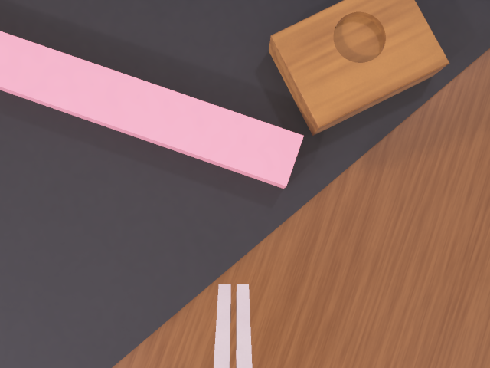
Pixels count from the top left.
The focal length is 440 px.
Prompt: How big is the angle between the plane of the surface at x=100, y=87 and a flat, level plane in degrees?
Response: 0

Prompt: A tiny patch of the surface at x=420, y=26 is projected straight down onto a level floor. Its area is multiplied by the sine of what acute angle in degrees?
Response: 90

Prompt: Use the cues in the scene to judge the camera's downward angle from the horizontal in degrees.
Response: 85

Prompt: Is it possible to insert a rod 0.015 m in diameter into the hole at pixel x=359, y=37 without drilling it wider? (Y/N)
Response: Y

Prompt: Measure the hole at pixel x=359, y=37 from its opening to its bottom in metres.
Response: 0.005

